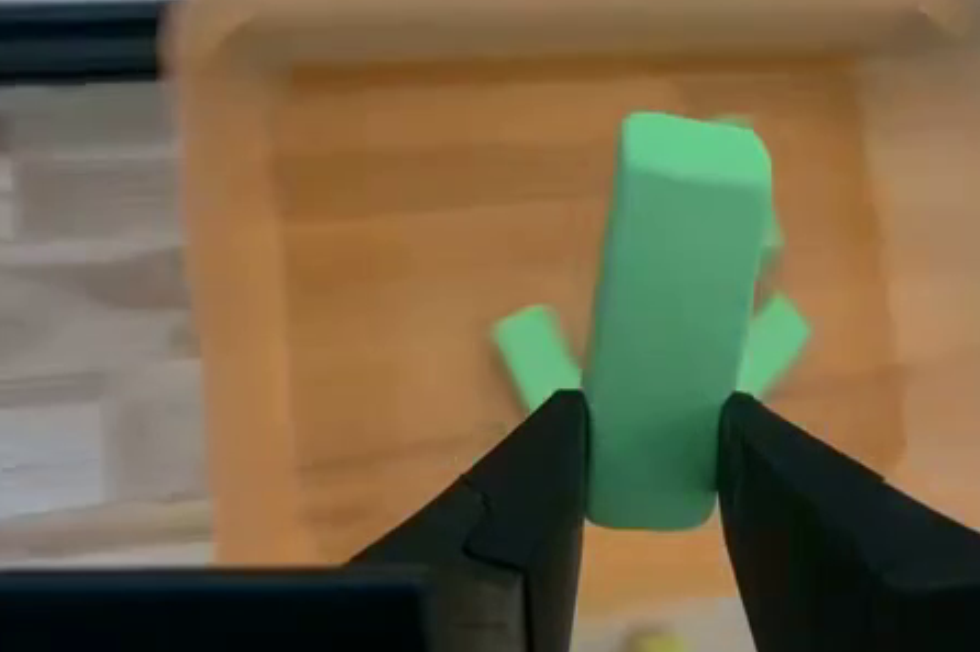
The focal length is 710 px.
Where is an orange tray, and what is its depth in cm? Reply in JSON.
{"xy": [405, 102], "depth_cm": 26.5}
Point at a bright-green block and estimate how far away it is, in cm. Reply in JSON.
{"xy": [693, 189], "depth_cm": 9.8}
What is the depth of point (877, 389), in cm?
29.3
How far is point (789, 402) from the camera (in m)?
0.28
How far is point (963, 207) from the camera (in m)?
0.26
